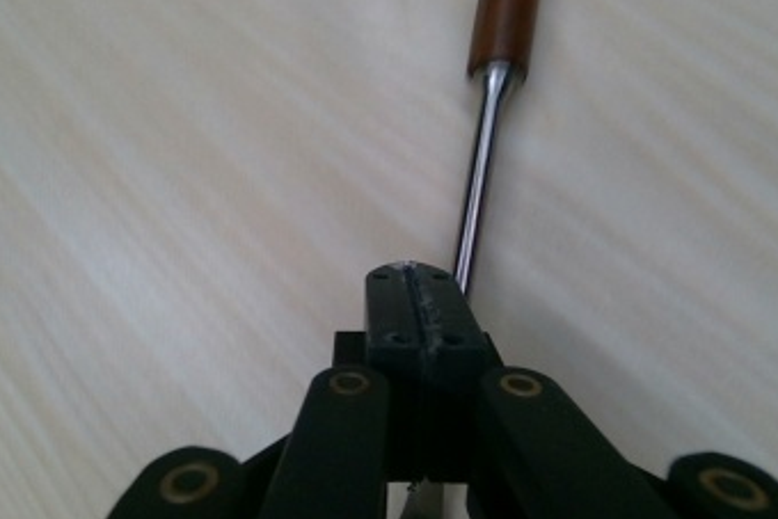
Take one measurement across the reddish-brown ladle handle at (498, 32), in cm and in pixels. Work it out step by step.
True size ≈ 1.6 cm
Endpoints: (475, 29), (532, 37)
Size in pixels = √((532 − 475)² + (37 − 29)²) = 58 px
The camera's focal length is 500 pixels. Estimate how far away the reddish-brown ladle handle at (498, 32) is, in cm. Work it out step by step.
Depth = focal length × true size / size in pixels = 500 × 1.6 / 58 = 13.8 cm
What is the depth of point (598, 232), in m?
0.138
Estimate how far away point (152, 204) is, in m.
0.161
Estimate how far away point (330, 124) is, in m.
0.157
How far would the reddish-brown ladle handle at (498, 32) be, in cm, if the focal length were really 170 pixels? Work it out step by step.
Depth = focal length × true size / size in pixels = 170 × 1.6 / 58 = 4.7 cm
